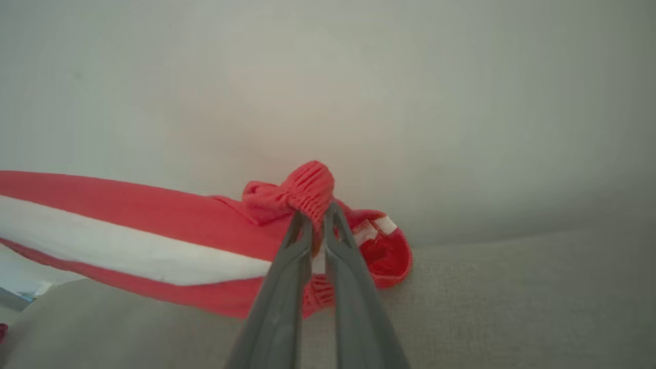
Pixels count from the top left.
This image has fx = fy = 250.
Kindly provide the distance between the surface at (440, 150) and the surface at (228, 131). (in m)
roughly 0.264 m
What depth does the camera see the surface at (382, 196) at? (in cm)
roughly 34.9 cm
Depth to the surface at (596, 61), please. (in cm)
roughly 20.8 cm
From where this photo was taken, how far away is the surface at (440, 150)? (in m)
roughly 0.291 m
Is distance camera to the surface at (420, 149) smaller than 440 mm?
yes
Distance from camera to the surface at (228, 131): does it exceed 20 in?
no
